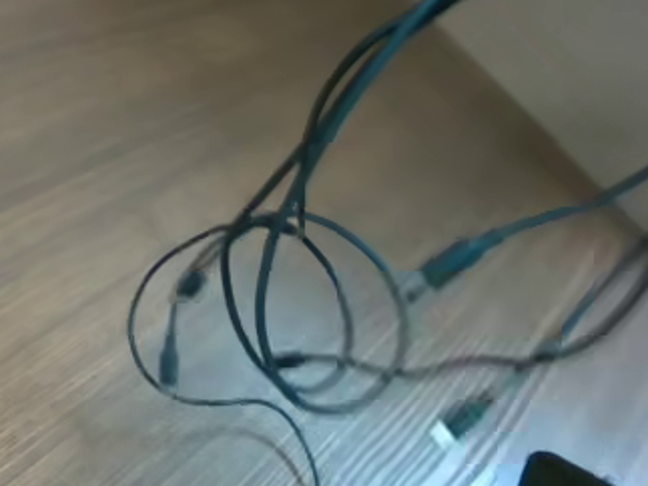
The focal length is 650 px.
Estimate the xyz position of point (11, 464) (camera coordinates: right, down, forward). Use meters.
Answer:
(-0.200, 0.143, 0.388)

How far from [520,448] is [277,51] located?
1.558 ft

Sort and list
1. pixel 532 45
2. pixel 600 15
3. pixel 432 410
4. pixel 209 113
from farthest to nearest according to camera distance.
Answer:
pixel 532 45, pixel 600 15, pixel 209 113, pixel 432 410

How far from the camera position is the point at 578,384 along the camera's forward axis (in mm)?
709

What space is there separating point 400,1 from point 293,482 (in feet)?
2.232

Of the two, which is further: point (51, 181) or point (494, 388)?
point (494, 388)

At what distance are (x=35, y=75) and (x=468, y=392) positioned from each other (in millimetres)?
487

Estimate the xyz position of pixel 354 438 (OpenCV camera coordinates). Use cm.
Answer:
(2.2, 15.8, 53.6)

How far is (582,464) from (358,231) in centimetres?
30.1

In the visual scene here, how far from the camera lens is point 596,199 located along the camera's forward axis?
0.907 meters

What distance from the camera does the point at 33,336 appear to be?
435mm

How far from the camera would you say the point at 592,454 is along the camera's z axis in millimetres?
669

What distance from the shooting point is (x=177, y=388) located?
475 mm

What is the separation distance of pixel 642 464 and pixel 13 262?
626 millimetres

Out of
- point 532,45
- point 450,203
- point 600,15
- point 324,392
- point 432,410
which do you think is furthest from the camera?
point 532,45

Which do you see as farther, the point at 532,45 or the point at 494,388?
the point at 532,45

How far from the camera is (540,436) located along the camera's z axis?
0.645 metres

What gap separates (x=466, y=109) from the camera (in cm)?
86.2

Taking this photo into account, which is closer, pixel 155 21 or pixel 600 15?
pixel 155 21

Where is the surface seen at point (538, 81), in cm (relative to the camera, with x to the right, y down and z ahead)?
(27.5, -21.2, 91.4)

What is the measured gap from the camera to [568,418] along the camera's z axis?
0.677m

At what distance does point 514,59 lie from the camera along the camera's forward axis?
0.917m

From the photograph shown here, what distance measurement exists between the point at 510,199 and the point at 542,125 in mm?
180
